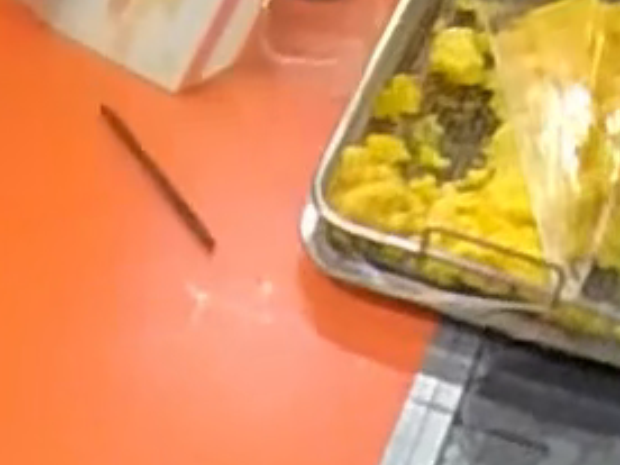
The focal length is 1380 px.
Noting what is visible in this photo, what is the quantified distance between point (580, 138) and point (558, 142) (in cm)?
1.5

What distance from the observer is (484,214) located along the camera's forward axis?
31.87 inches

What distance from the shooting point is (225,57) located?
94.1cm

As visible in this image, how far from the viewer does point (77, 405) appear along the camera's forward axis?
3.372 feet

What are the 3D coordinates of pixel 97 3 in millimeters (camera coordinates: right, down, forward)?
(-146, -157, 949)

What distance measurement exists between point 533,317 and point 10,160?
40.8 cm

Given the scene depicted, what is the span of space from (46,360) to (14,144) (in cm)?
17.4

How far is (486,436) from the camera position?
743 millimetres

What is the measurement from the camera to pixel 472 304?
771mm

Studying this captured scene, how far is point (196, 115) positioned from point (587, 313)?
29.6 centimetres

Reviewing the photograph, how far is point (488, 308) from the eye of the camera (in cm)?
76.9

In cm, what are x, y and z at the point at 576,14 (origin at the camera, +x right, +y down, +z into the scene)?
(17.9, -14.6, 93.8)

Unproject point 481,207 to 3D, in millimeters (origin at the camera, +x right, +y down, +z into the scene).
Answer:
(101, -14, 818)

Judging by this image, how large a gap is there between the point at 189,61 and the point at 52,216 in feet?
0.479

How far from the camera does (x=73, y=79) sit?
3.008 feet

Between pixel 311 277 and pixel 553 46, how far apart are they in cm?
24.3

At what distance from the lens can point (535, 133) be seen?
87.3 centimetres

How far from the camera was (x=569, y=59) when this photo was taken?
902 millimetres
